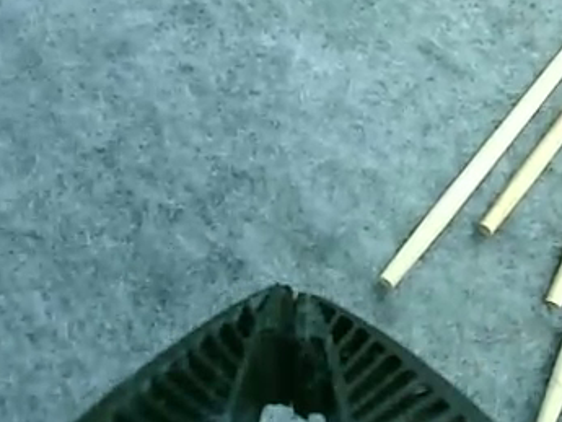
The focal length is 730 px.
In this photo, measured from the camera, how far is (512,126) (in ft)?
0.687

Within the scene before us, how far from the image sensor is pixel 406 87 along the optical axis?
0.215 m

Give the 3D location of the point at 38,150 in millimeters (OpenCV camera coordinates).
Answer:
(-63, -16, 197)

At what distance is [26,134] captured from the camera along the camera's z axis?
19.9cm

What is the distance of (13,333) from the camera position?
0.176 meters

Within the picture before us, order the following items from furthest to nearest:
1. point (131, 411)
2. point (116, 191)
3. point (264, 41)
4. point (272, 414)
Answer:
point (264, 41) > point (116, 191) > point (272, 414) > point (131, 411)

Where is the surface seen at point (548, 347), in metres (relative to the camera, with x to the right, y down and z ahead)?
(0.067, 0.035, 0.183)

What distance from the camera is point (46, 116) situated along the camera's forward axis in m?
0.202

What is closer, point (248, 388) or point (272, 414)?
point (248, 388)

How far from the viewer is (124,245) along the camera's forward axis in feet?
0.613

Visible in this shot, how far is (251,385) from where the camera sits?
0.107m

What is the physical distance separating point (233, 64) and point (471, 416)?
0.471 ft

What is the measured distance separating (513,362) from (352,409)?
97 millimetres

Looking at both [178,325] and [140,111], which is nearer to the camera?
[178,325]

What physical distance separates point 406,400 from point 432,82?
0.137m

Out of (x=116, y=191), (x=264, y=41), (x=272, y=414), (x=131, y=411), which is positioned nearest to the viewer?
(x=131, y=411)

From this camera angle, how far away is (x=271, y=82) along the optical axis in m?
0.212

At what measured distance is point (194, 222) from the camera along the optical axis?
0.626 feet

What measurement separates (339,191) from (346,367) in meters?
0.095

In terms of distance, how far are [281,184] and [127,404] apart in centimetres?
10.5

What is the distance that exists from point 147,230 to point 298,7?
0.284ft

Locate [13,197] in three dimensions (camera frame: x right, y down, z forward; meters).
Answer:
(-0.066, -0.004, 0.191)
